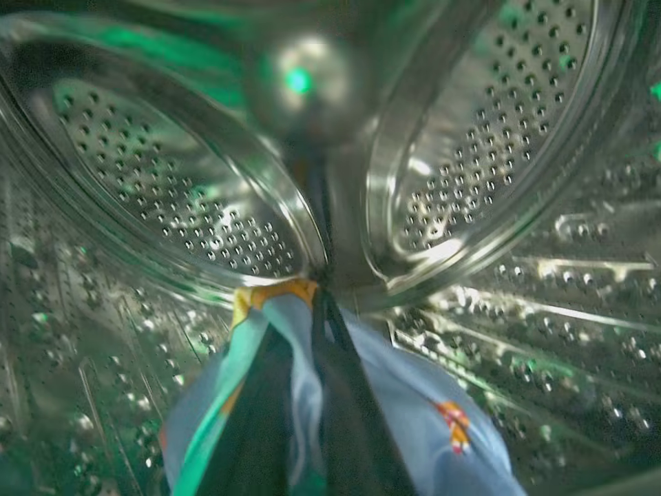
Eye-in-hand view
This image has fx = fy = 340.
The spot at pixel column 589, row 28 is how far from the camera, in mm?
approx. 241 mm

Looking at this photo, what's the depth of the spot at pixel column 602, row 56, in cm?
approx. 24.8 cm

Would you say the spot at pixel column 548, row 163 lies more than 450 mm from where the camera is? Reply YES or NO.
NO

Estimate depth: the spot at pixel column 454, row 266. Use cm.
approx. 36.9 cm

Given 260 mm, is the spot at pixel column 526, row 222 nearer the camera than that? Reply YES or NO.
NO

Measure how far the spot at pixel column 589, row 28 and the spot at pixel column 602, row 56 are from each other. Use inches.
approx. 0.9 in

